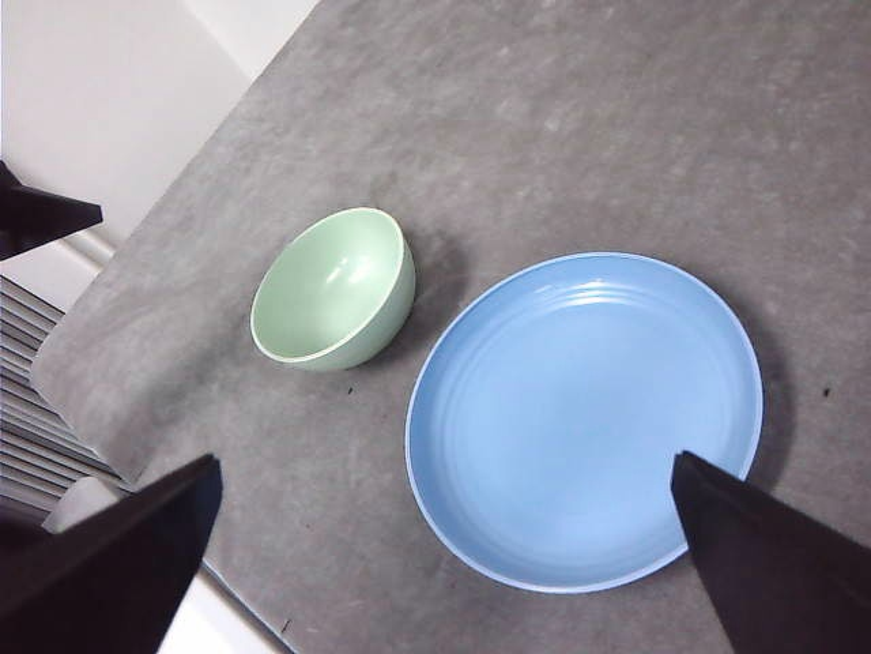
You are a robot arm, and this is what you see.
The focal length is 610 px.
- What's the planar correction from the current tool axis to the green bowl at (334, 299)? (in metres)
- left: 0.096 metres, down: 0.096 metres
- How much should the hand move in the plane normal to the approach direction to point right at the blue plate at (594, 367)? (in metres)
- right: 0.086 metres, down: 0.081 metres
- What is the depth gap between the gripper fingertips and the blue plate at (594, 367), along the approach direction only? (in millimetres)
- 222 millimetres
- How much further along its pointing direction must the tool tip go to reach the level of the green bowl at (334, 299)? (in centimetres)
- 39.1 centimetres
